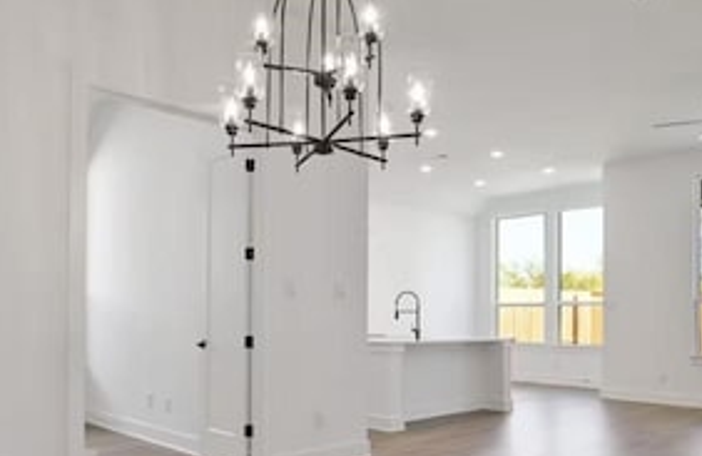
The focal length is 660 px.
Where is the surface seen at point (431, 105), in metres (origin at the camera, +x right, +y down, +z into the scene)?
(0.80, -1.16, 6.78)

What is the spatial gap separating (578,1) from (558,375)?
7.27 meters

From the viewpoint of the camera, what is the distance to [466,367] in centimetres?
756

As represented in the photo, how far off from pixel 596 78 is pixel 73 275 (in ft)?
15.3

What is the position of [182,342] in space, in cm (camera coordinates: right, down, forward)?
(-141, 99, 541)

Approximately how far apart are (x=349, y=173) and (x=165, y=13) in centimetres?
174

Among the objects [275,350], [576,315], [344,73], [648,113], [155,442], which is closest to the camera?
[344,73]

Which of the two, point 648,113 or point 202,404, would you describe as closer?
point 202,404

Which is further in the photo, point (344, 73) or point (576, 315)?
point (576, 315)

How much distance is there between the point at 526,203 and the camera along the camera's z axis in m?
11.4

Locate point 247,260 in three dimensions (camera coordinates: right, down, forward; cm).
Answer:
(-73, 26, 464)

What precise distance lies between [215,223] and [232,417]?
4.77ft

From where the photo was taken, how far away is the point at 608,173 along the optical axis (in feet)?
30.3

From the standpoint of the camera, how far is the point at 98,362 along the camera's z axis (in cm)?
656

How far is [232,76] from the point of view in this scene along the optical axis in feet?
14.6

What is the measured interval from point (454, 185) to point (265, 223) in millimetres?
6264

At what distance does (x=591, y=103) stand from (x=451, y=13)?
100 inches

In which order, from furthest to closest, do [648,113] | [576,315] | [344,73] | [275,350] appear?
[576,315] → [648,113] → [275,350] → [344,73]

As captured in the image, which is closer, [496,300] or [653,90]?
[653,90]

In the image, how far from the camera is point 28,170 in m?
3.51

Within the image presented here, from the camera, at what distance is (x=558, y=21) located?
4900 millimetres

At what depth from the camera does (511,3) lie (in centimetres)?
465

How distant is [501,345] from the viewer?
7.71 metres
